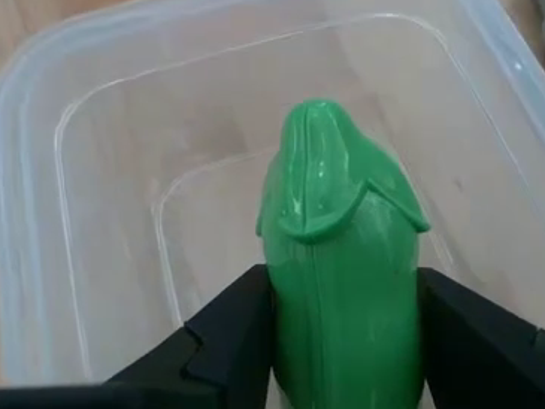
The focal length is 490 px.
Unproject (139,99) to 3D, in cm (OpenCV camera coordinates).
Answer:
(-4.0, -3.1, 14.8)

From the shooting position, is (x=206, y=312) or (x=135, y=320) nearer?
(x=206, y=312)

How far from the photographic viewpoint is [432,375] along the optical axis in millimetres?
94

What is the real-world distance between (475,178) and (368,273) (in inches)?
3.16

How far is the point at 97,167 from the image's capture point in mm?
146

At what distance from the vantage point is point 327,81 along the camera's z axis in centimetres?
16.2

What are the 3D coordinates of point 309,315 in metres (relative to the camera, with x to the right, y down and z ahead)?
(0.007, 0.020, 0.086)

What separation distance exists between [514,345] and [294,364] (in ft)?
0.125

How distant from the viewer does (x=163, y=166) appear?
0.156 meters

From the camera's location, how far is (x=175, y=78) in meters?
0.150

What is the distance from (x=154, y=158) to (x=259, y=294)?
0.081 m

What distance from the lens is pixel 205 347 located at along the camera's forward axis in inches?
2.76

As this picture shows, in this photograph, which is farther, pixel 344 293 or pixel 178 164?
pixel 178 164

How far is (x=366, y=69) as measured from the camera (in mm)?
163

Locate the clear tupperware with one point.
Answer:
(81, 160)

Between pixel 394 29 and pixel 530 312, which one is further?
pixel 394 29

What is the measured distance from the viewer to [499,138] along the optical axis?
152 millimetres

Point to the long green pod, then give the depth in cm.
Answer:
[339,235], 8.7 cm
